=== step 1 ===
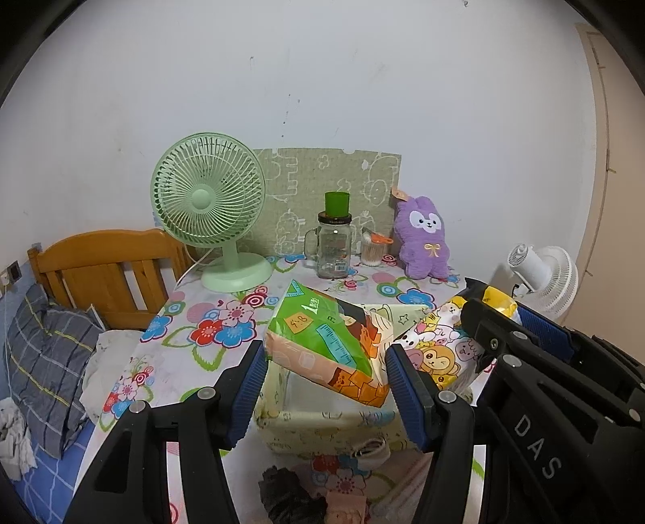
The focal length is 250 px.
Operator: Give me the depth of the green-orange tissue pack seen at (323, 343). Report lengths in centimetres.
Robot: 11
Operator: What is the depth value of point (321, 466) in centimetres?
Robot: 21
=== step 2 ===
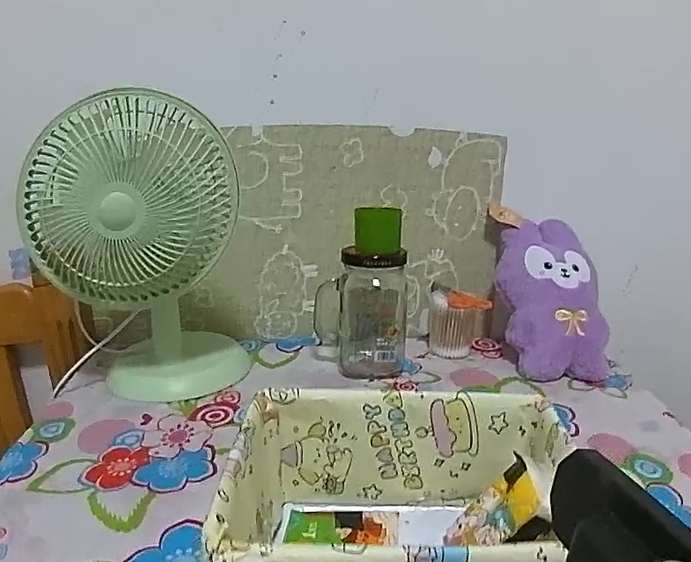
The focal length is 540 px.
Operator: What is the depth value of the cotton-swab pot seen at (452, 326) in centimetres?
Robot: 65
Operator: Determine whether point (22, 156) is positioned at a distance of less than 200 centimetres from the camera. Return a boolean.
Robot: True
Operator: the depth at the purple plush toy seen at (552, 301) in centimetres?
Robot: 61
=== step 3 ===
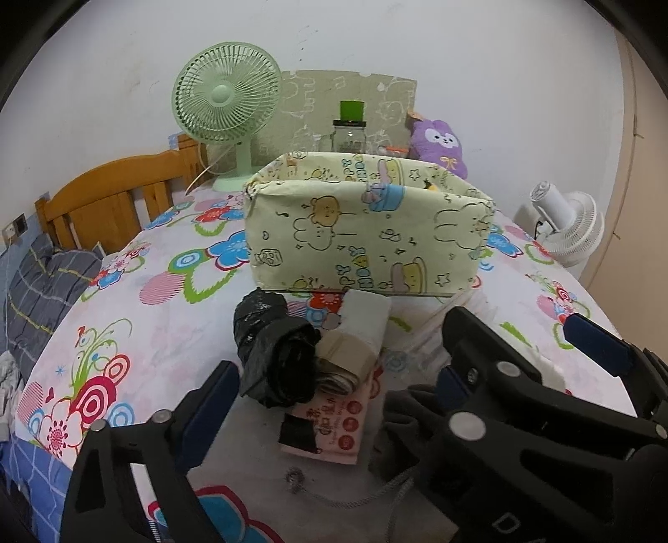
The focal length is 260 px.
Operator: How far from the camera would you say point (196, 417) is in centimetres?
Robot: 6
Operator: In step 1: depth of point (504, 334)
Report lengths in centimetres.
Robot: 8
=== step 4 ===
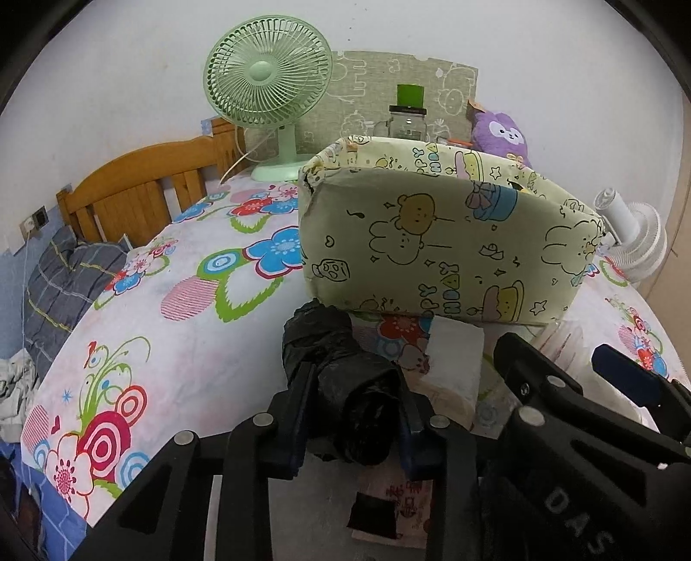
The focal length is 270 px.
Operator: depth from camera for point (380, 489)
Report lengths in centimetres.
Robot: 9
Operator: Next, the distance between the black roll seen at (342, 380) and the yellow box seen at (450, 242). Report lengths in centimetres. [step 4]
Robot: 9
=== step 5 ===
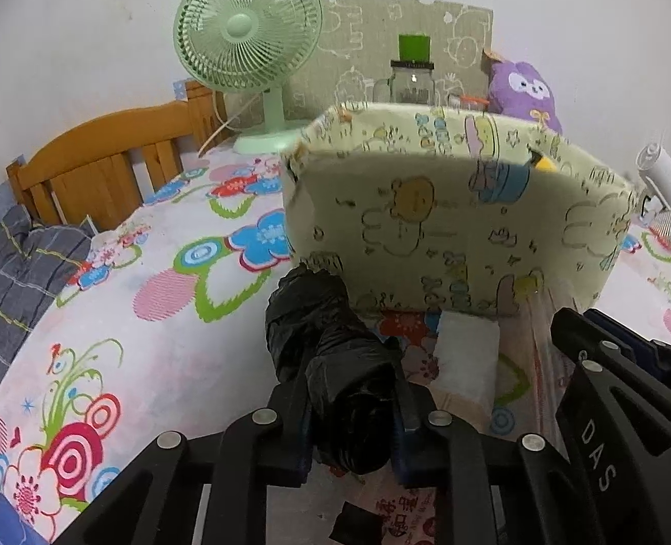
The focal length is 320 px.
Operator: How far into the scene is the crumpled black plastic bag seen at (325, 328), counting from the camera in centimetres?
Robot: 12
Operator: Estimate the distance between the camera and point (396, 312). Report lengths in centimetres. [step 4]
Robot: 17
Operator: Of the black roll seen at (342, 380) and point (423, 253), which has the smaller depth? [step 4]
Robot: black roll seen at (342, 380)
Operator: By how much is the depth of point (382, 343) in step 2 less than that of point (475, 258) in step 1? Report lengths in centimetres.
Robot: 15
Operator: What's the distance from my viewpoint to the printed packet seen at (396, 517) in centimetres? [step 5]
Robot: 9
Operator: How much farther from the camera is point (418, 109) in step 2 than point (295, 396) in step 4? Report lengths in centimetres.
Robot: 58
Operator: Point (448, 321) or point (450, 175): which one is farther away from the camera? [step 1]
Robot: point (450, 175)
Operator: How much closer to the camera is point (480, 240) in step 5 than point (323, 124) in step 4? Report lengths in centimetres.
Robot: 38
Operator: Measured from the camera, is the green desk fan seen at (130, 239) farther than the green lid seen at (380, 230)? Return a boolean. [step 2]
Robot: False
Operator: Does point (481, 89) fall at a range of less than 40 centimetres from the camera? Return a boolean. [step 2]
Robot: False
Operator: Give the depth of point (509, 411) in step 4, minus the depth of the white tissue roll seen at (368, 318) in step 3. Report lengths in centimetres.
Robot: -5
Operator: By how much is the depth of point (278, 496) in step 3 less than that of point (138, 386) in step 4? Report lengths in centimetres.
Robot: 3
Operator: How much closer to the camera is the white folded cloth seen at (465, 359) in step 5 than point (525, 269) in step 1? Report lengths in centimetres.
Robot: 44
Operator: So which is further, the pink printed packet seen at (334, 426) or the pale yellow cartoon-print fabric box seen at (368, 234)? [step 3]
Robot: pale yellow cartoon-print fabric box
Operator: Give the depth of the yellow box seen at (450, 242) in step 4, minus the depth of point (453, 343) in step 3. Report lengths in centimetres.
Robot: 4
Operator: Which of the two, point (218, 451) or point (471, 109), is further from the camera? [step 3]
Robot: point (471, 109)
